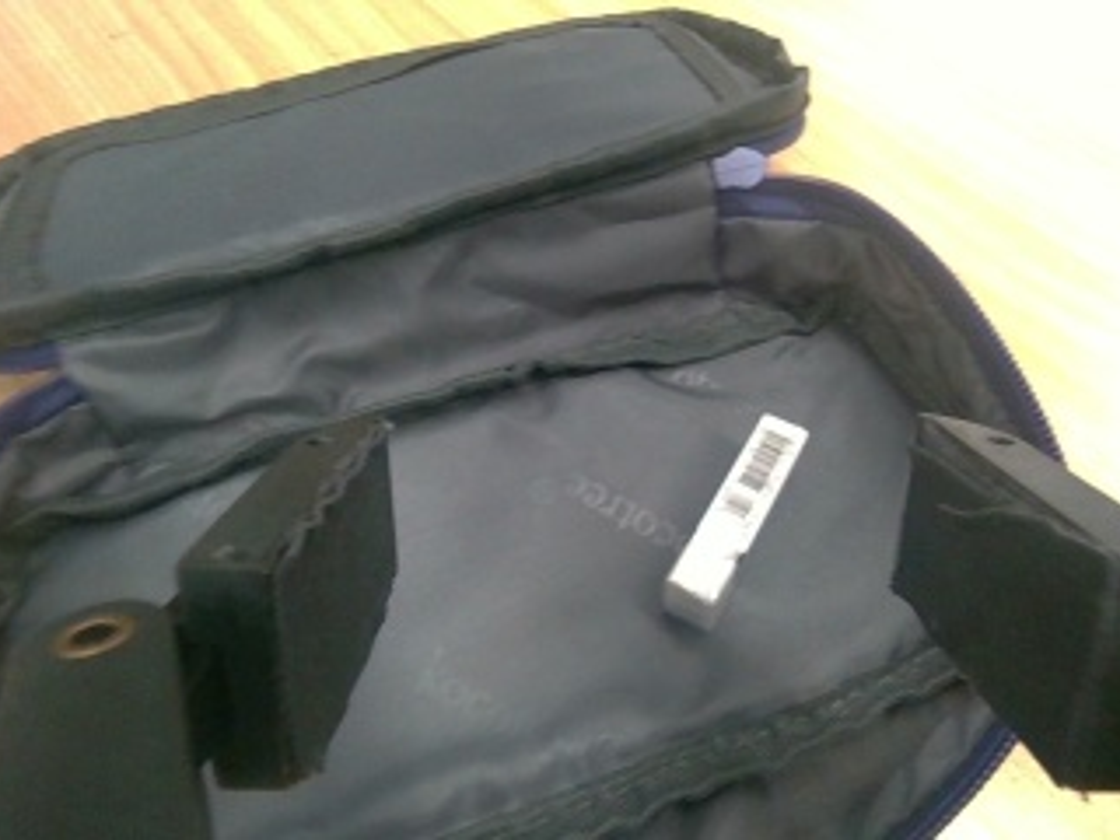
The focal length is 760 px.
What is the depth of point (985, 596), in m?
0.081
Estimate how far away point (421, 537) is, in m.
0.165
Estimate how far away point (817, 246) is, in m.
0.180
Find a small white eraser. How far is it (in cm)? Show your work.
Position in the image: (694, 589)
Endpoints: (682, 618), (781, 421)
Span in the image = sqrt((781 - 682)**2 + (618 - 421)**2) = 220 px
Real span ~ 4.5 cm
Depth = focal length * real span / span in the image = 760 * 4.5 / 220 = 15.5 cm
